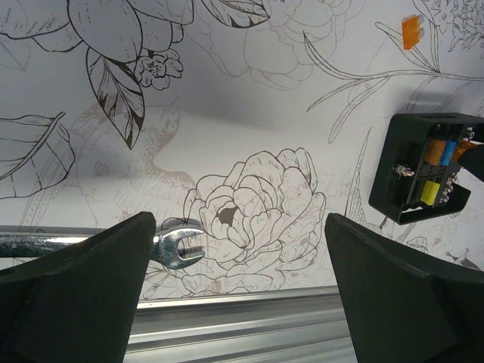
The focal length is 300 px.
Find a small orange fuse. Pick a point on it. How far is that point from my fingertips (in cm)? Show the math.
Where the fingertips would meet: at (229, 218), depth ≈ 15.0 cm
Small orange fuse: at (411, 26), depth ≈ 20.4 cm
Forward = object depth - fingertip depth = 20.4 - 15.0 = 5.4 cm
Right of the fingertips ≈ 12.4 cm
Down from the fingertips ≈ -12.7 cm
Straight-line distance = sqrt(forward^2 + right^2 + down^2) = sqrt(5.4^2 + 12.4^2 + (-12.7)^2) = 18.6 cm
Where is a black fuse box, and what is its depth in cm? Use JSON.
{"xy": [414, 189], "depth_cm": 23.6}
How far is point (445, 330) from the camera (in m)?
0.063
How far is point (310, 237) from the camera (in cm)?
25.3
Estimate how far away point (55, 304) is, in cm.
7.3
